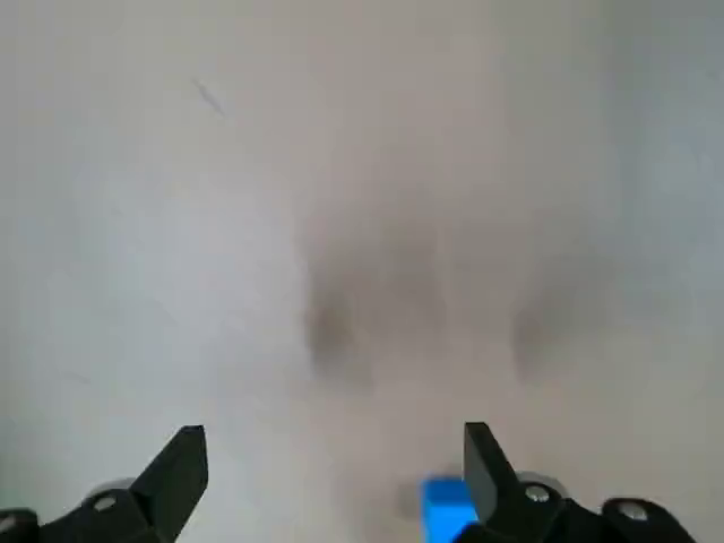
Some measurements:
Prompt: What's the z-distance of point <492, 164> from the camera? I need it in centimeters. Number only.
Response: 17.8

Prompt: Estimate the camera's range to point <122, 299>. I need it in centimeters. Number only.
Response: 20.6

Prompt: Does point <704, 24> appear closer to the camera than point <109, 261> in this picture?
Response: yep

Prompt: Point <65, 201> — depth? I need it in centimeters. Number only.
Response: 19.8

